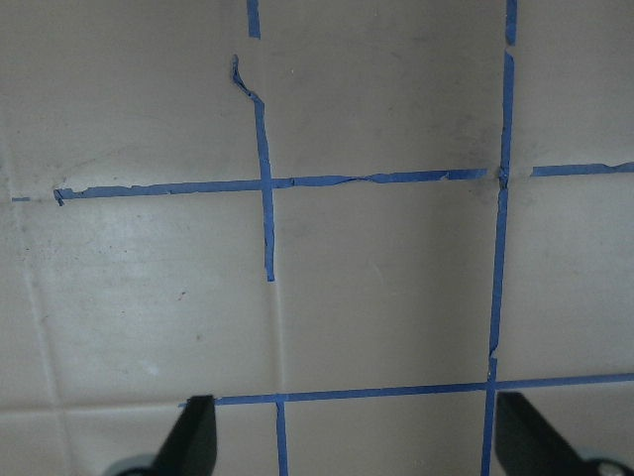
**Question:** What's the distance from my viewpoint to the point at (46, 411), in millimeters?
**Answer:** 505 mm

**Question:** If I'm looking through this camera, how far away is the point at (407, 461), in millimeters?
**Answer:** 540 mm

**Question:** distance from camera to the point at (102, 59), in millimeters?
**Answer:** 420 mm

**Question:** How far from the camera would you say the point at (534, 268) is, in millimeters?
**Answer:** 487 mm

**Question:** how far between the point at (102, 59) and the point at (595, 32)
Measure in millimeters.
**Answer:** 462 mm

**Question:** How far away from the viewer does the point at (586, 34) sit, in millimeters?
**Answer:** 431 mm

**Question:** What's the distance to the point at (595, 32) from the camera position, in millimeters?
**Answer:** 431 mm

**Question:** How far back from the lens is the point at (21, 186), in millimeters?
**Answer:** 445 mm

